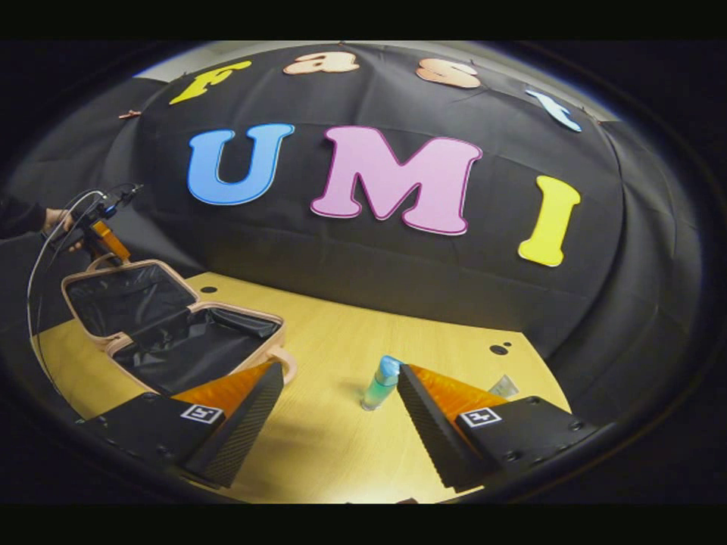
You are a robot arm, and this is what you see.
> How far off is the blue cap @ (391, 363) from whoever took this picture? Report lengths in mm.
Approximately 263 millimeters.
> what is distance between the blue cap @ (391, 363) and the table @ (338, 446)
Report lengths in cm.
Just about 15.6 centimeters.
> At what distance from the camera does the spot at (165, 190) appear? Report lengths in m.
About 0.450 meters from the camera.
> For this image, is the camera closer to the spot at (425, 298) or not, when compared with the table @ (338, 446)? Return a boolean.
False
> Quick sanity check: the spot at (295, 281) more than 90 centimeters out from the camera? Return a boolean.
False
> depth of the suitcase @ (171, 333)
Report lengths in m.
That's 0.328 meters.
